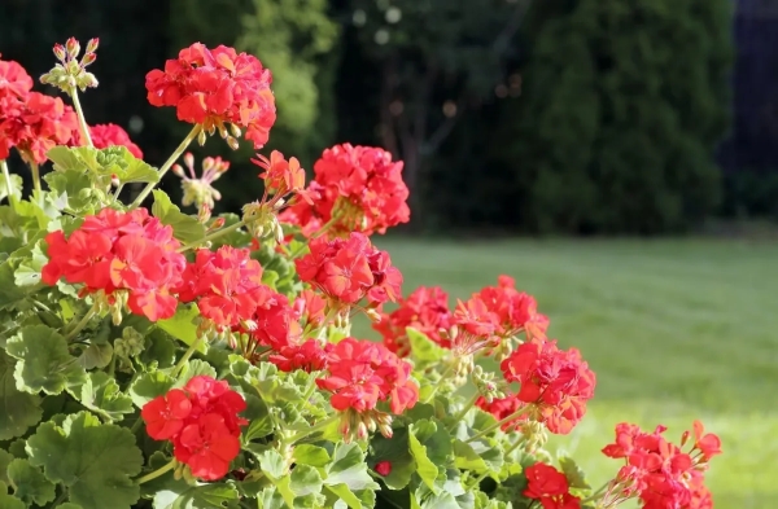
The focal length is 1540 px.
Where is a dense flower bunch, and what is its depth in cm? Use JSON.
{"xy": [119, 260], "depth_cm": 101.5}
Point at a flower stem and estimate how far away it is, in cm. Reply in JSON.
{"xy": [167, 165], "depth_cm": 120.0}
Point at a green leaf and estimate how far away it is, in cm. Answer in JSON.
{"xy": [44, 360], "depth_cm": 110.8}
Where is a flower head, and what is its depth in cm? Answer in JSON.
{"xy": [217, 91], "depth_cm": 117.1}
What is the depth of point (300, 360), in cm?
116.9
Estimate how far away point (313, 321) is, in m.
1.21
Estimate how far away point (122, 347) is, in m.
1.14
